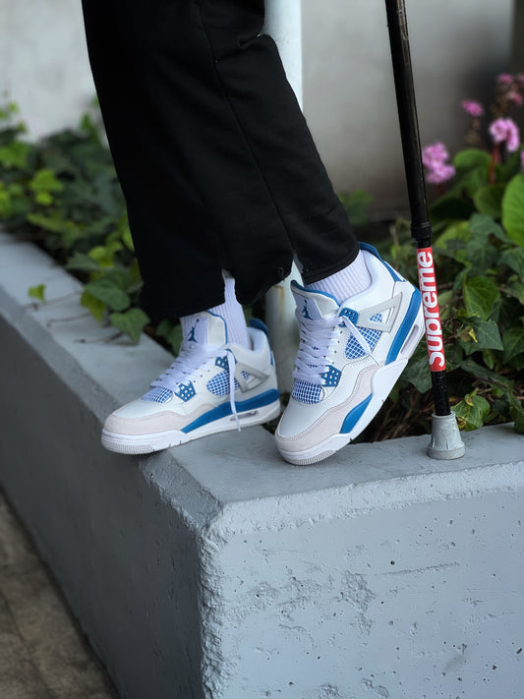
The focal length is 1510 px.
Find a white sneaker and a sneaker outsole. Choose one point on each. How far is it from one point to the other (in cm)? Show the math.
White sneaker: pixel (348, 361), depth ≈ 184.1 cm
Sneaker outsole: pixel (184, 437), depth ≈ 191.0 cm
Gap in the image plane ≈ 22.6 cm
Depth gap = 191.0 - 184.1 = 6.9 cm
Total distance = √(gap in the image plane² + depth gap²) = √(22.6² + 6.9²) = 23.6 cm
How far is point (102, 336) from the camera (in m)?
2.35
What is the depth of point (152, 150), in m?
1.82
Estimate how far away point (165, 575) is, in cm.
182.7
